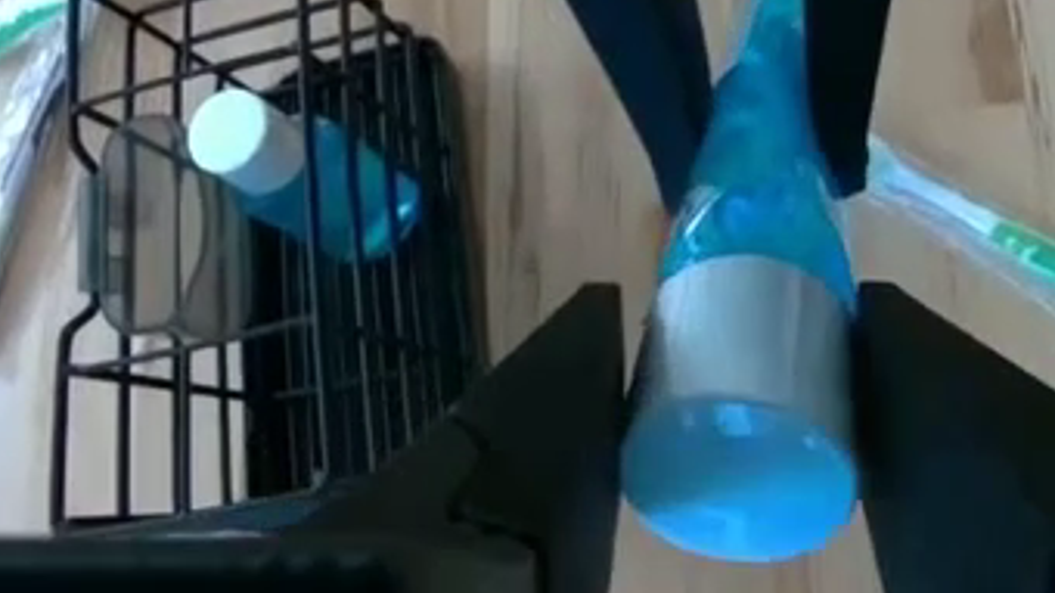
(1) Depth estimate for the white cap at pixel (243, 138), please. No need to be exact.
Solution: 25 centimeters
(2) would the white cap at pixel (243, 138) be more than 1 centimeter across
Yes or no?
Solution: yes
